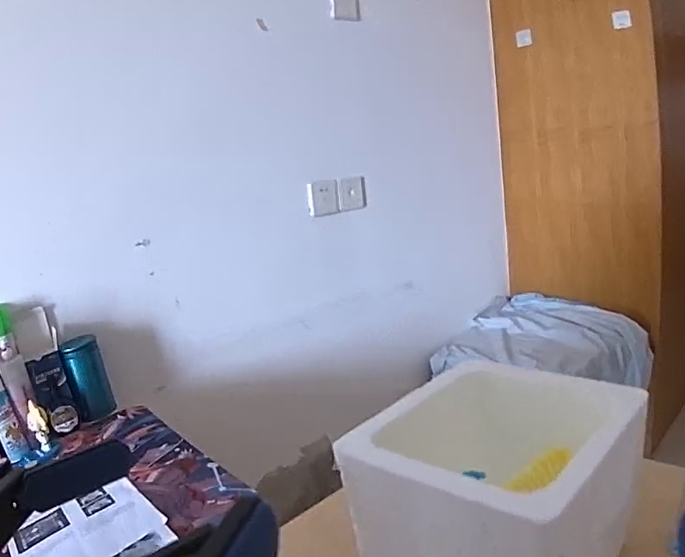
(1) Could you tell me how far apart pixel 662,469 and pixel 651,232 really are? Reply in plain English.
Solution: Estimated: 121 cm.
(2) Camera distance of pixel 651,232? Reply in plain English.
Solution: 145 cm, roughly.
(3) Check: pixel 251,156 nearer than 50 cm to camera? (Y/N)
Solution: N.
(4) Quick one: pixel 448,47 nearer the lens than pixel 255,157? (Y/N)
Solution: N.
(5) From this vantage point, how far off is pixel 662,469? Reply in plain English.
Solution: The camera is 47 cm from pixel 662,469.
